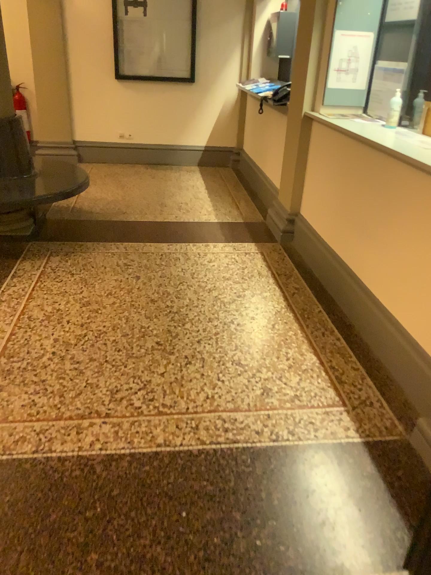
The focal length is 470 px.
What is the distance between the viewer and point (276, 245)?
3.83 metres

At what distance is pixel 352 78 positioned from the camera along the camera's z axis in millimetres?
3248

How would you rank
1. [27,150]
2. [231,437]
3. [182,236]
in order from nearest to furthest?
[231,437]
[27,150]
[182,236]

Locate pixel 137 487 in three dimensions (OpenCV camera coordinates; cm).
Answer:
(-27, 71, 164)

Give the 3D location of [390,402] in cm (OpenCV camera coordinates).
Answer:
(79, 55, 214)

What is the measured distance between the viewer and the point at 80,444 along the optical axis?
180cm

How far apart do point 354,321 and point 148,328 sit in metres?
1.15

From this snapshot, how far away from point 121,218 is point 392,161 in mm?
2508

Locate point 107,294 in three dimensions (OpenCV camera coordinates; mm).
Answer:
(-659, 80, 2926)

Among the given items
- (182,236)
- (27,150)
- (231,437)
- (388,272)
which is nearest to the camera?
(231,437)

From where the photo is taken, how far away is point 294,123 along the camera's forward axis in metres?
3.62

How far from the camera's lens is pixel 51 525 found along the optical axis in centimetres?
149

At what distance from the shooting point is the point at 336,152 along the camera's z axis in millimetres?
3088

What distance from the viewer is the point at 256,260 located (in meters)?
3.50

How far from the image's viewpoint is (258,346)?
2.49 metres

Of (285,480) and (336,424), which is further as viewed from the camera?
(336,424)

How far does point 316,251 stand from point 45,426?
7.13 ft

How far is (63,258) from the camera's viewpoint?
11.1 ft

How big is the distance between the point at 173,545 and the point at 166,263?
217cm

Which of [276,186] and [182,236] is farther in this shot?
[276,186]

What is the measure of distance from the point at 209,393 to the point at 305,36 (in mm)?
2696

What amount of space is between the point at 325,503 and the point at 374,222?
1.51 metres

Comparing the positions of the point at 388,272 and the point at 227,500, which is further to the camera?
the point at 388,272
